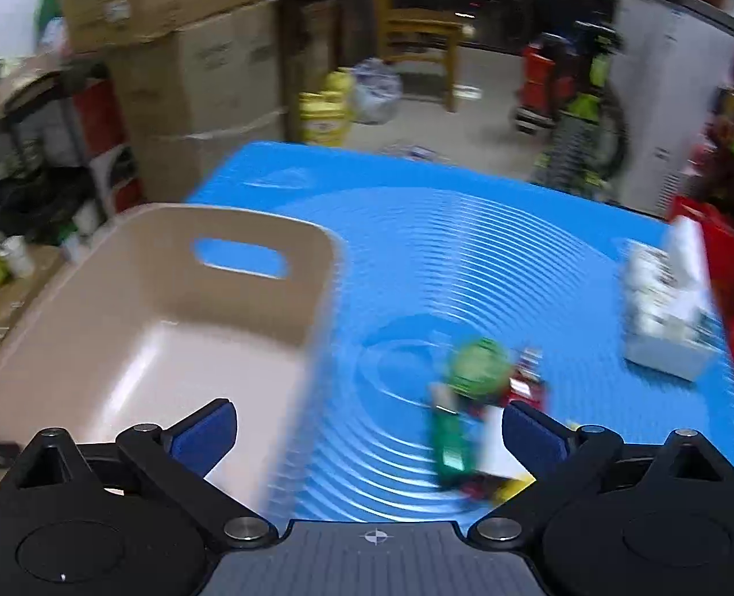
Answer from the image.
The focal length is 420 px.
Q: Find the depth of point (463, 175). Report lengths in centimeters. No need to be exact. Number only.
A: 56
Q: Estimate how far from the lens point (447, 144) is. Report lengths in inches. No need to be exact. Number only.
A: 62
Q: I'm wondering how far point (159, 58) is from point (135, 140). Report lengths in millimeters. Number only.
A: 264
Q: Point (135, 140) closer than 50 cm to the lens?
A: No
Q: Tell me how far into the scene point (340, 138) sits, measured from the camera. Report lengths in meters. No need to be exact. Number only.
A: 1.47
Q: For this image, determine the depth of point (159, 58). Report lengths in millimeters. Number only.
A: 725
